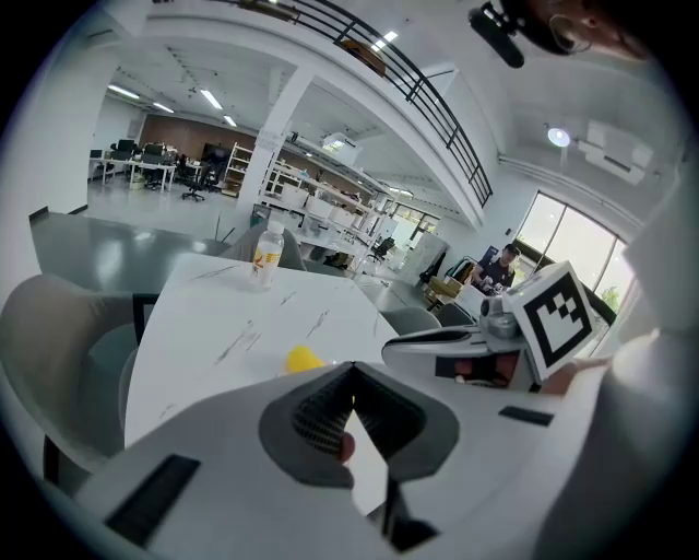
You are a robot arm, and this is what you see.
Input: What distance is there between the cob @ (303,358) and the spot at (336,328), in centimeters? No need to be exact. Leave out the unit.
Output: 19
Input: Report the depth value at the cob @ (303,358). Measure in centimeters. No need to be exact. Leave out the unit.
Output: 28
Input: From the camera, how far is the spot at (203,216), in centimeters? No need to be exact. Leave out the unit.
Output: 272
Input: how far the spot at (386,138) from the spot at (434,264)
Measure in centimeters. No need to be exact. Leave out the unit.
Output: 362
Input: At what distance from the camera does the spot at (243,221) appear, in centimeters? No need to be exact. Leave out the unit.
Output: 177
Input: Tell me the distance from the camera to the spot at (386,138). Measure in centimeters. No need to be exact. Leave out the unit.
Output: 245
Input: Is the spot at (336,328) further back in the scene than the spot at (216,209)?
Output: Nope
